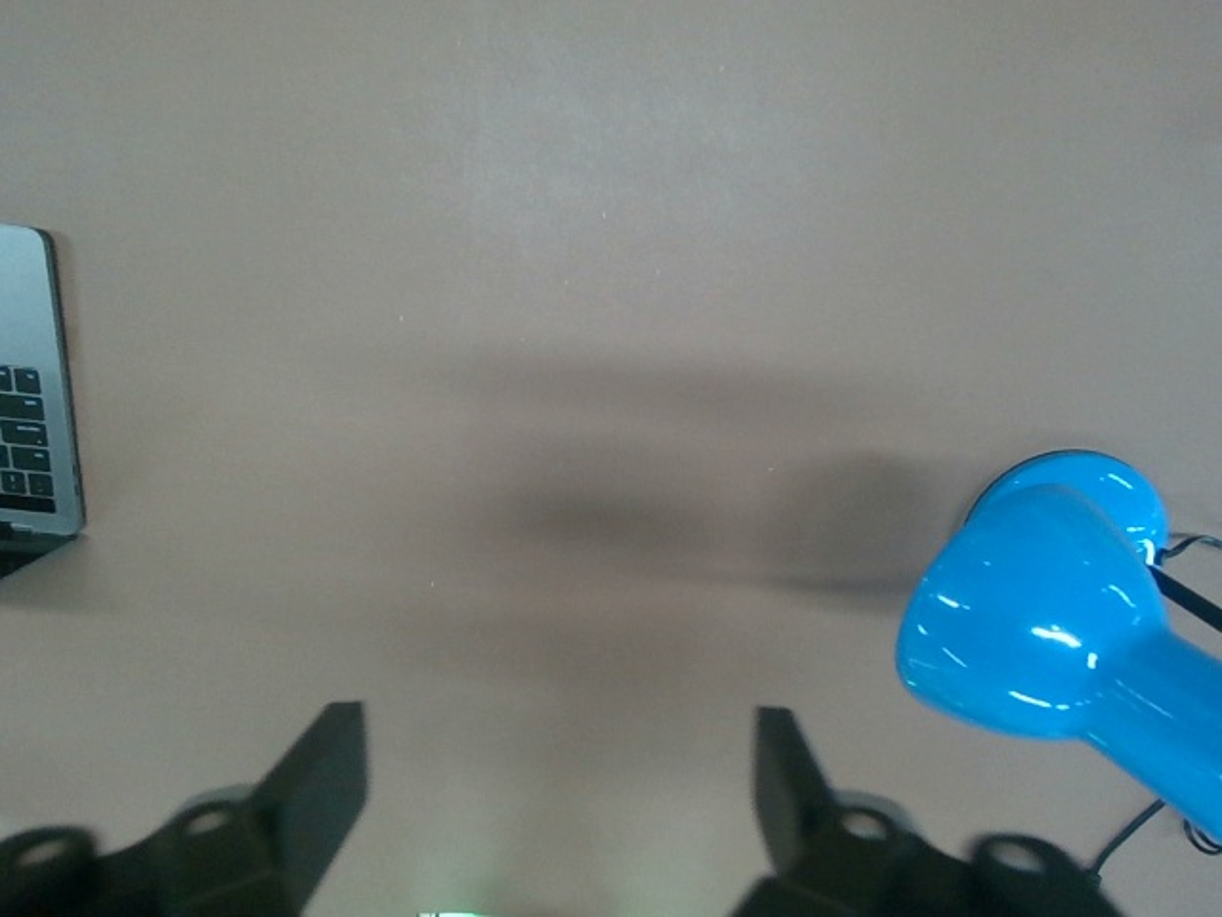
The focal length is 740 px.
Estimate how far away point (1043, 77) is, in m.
0.44
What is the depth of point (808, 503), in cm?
51.5
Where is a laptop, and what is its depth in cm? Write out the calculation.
Position in the image: (41, 472)
Opposite edges: (42, 232), (42, 556)
Apparent span = 556 − 232 = 324 px
Real span ≈ 22.4 cm
Depth = focal length × real span / apparent span = 740 × 22.4 / 324 = 51.2 cm
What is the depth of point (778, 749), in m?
0.13
